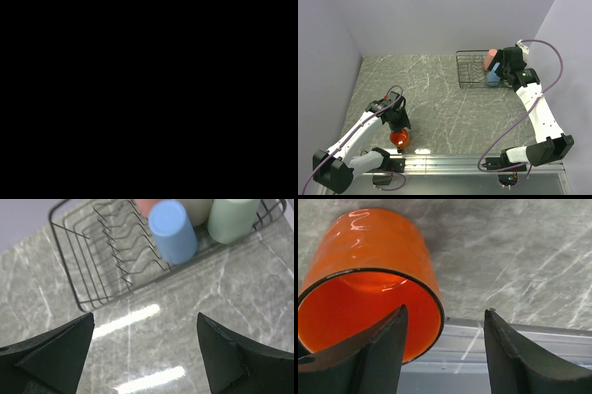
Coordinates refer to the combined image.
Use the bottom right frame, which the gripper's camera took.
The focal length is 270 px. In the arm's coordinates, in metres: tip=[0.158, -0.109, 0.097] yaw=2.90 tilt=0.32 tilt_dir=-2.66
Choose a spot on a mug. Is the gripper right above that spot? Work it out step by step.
Mug: pixel (375, 257)
Going straight down, the gripper lands at: (441, 300)
Offset right in the image ≈ -0.033 m
Offset up in the image ≈ 0.030 m
Image right, in the arm's axes = (cos(yaw), sin(yaw)) = (cos(2.90), sin(2.90)) = (-0.971, 0.239)
Image up, in the arm's axes = (-sin(yaw), cos(yaw)) = (-0.239, -0.971)
Move = offset right · image right + offset up · image up = -0.033 · (-0.971, 0.239) + 0.030 · (-0.239, -0.971) = (0.025, -0.037) m
Target = tip + move = (0.158, -0.109) + (0.025, -0.037) = (0.183, -0.146) m
Length of the move = √(0.025² + (-0.037)²) = 0.045 m
Lined up (within 0.02 m)? 0.045 ≥ 0.02, so no
